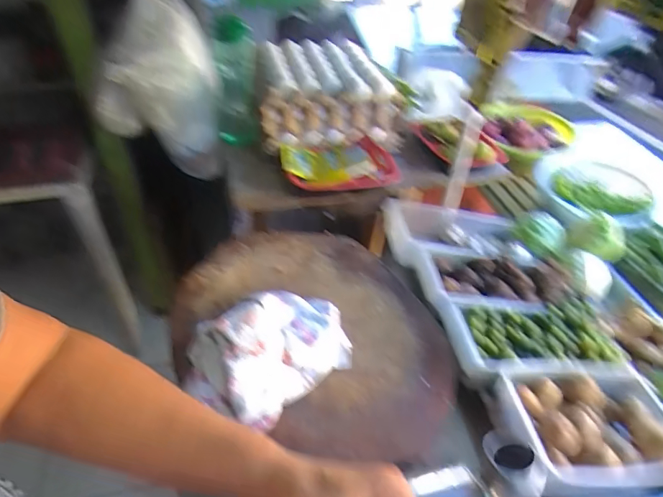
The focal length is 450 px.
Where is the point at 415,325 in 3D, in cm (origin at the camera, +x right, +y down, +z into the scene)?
(13.4, 12.4, 72.5)

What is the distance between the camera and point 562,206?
1.015 metres

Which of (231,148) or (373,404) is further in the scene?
(231,148)

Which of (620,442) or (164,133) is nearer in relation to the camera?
(620,442)

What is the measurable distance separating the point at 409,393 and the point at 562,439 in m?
0.197

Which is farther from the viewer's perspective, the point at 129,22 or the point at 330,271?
the point at 129,22

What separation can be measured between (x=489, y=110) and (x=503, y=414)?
3.377ft

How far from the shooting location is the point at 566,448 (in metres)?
0.567

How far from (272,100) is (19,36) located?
0.857 m

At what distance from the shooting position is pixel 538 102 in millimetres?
1399

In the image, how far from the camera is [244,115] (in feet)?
3.158

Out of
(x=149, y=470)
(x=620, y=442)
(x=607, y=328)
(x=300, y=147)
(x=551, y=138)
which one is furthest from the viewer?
(x=551, y=138)

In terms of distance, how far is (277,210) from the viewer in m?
0.883

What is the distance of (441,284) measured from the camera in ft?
2.574

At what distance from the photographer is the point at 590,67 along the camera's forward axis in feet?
4.523

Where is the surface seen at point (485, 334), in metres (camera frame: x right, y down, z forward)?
(0.236, 0.132, 0.697)

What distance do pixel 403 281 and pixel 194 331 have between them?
14.16 inches

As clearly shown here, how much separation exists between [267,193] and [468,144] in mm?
415

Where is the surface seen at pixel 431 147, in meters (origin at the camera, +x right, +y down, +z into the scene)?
(0.217, -0.219, 0.982)

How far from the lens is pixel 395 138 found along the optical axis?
0.980 metres

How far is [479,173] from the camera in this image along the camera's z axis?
3.121 feet

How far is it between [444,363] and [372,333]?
4.55 inches

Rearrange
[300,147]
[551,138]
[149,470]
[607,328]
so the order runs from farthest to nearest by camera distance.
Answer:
[551,138] > [300,147] > [607,328] > [149,470]
